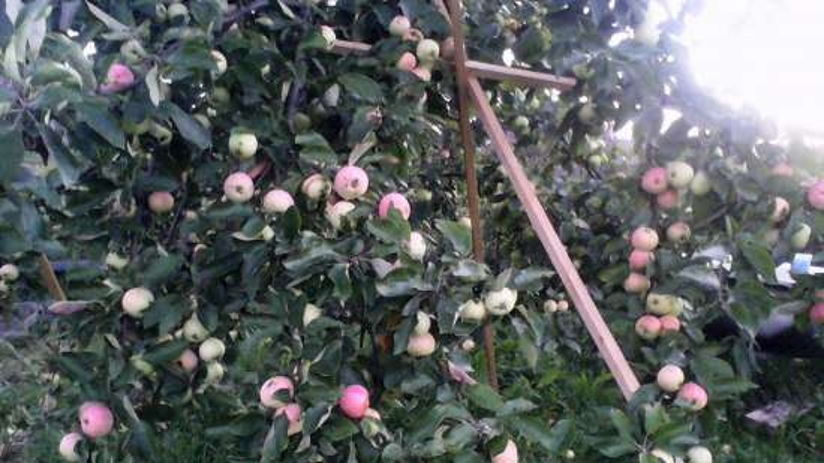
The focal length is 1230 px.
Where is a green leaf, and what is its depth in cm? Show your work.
Location: (101, 122)
Edge pixels: (75, 104), (125, 144)
Span in pixels = sqrt((125 - 75)^2 + (144 - 104)^2) = 64 px
Real span ≈ 9.9 cm
Distance from the camera = focal length * real span / span in pixels = 1230 * 9.9 / 64 = 190.3 cm
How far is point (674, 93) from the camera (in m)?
2.378
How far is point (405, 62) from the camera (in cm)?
248.3
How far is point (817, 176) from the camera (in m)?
2.391
